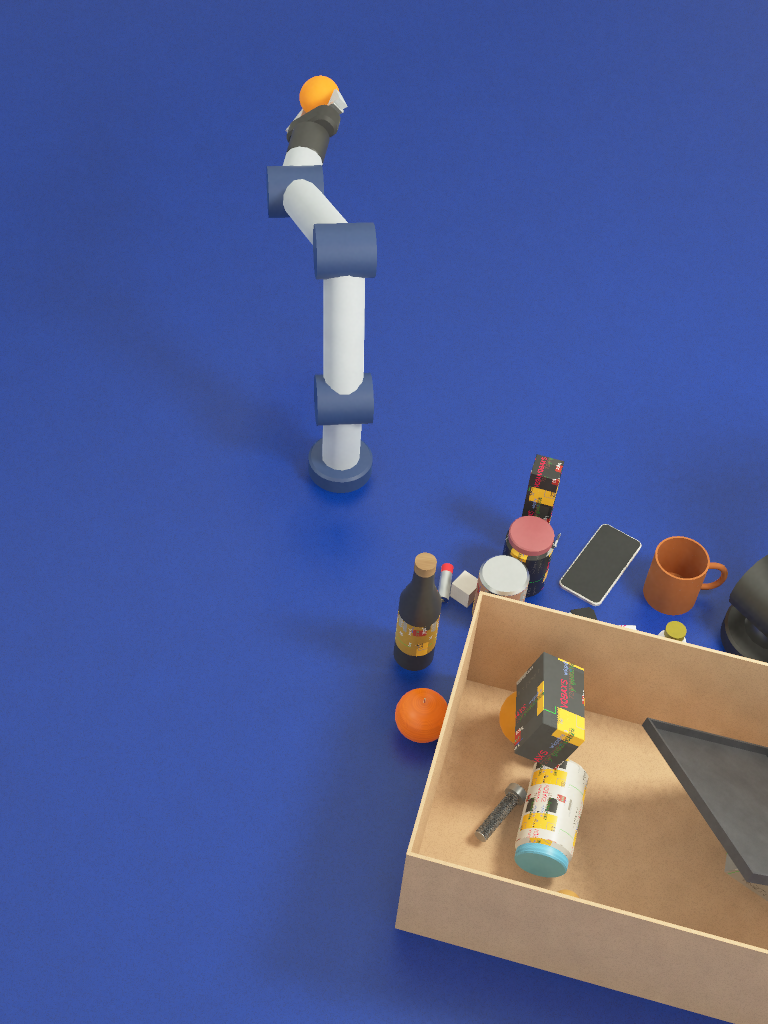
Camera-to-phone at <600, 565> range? 2.25 metres
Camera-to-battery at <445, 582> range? 2.20 metres
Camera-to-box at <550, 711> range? 1.87 metres
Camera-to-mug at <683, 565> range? 2.24 metres
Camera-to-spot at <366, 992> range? 1.82 metres
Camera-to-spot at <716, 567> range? 2.18 metres
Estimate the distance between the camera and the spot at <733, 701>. 1.98 metres
